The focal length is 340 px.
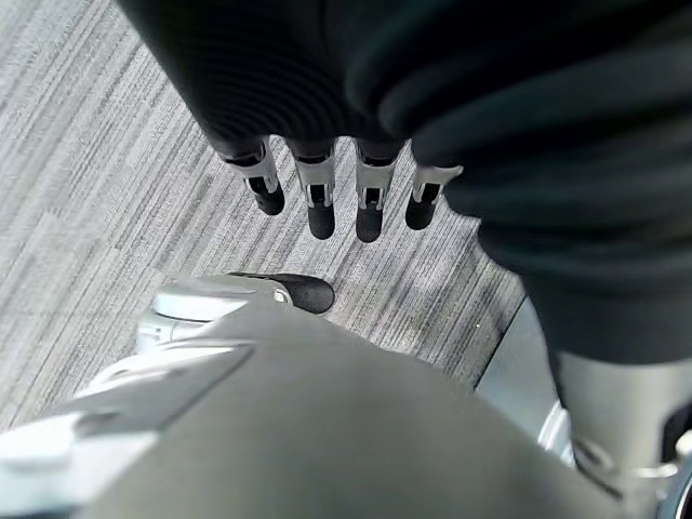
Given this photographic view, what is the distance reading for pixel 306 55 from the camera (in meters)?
0.062

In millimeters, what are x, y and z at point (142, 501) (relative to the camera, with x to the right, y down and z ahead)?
(-38, 40, 62)

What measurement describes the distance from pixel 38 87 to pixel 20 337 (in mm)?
383

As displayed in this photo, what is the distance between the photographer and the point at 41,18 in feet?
1.674

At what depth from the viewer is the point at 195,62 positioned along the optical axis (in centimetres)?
6.5

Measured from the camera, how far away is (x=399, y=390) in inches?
4.03

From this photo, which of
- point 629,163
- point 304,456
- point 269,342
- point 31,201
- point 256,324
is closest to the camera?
point 629,163

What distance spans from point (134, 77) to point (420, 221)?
584 millimetres

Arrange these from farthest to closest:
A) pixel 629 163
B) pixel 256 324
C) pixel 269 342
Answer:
pixel 256 324
pixel 269 342
pixel 629 163

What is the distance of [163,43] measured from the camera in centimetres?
6.1

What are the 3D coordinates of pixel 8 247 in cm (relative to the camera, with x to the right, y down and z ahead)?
(-52.2, -4.9, 50.8)

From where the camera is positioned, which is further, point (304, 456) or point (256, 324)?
point (256, 324)

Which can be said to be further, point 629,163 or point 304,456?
point 304,456

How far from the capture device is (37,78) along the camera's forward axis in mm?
511

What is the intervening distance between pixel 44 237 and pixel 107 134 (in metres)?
0.183

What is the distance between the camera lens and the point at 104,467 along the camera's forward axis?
0.068 metres

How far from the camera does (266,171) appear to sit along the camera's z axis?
14.2cm

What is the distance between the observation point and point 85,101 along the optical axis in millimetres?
518

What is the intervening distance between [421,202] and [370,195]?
2.5 centimetres

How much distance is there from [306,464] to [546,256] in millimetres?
63

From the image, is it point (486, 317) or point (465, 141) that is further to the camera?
point (486, 317)

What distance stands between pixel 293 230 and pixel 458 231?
10.85 inches

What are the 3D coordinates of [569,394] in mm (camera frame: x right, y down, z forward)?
(53, 28, 83)
